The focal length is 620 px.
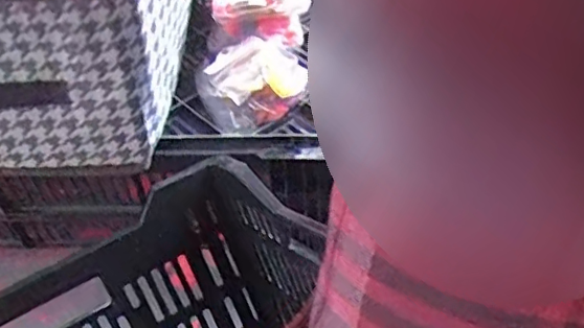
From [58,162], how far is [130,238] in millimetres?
118

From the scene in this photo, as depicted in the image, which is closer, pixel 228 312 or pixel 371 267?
pixel 371 267

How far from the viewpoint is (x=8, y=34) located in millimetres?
490

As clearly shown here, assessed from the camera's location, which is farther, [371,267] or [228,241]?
[228,241]

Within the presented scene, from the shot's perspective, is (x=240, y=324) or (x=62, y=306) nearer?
(x=62, y=306)

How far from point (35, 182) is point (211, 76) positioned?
0.212 meters

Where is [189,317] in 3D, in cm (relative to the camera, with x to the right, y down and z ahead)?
(-9.6, 14.4, 58.0)

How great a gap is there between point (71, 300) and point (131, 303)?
0.171 feet

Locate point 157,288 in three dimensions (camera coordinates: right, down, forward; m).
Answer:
(-0.121, 0.112, 0.554)

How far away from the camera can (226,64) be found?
2.041 feet

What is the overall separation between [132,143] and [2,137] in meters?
0.118

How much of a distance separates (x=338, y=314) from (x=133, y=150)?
41.2 centimetres

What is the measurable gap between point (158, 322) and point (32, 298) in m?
0.113

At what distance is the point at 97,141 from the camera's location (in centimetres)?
56.3

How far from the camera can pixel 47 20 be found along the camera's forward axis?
0.471m

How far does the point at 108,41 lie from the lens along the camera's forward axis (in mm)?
486

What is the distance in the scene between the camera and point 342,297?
0.636ft

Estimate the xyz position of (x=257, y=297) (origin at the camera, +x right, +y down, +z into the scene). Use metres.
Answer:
(-0.033, 0.131, 0.607)

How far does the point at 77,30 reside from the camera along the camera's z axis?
18.90 inches

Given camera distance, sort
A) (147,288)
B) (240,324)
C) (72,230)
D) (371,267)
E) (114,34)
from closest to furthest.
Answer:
(371,267) → (114,34) → (147,288) → (240,324) → (72,230)

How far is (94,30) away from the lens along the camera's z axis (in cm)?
48.0

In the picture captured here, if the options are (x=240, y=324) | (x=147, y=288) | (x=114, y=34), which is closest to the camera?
(x=114, y=34)

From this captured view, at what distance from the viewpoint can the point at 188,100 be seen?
651 mm
